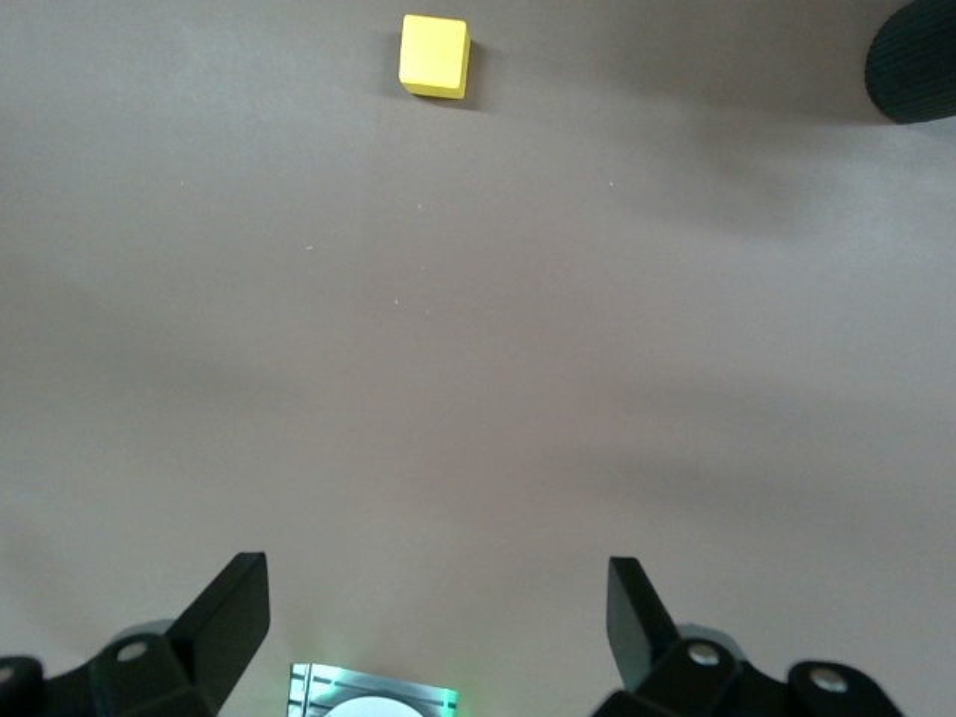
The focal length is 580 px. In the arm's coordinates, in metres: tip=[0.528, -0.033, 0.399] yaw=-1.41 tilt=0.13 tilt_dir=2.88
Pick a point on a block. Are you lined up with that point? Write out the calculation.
Block: at (436, 44)
Where the gripper would land: (487, 326)
Gap right in the picture ≈ -0.037 m
Gap up in the picture ≈ 0.235 m
Picture right, in the arm's axes = (cos(yaw), sin(yaw)) = (cos(-1.41), sin(-1.41)) = (0.160, -0.987)
Picture up, in the arm's axes = (-sin(yaw), cos(yaw)) = (0.987, 0.160)
Move = gap right · picture right + gap up · picture up = -0.037 · (0.160, -0.987) + 0.235 · (0.987, 0.160) = (0.226, 0.074) m
Target = tip + move = (0.528, -0.033) + (0.226, 0.074) = (0.754, 0.041) m
Length of the move = √(0.226² + 0.074²) = 0.238 m
Lined up (within 0.02 m)? 0.238 ≥ 0.02, so no
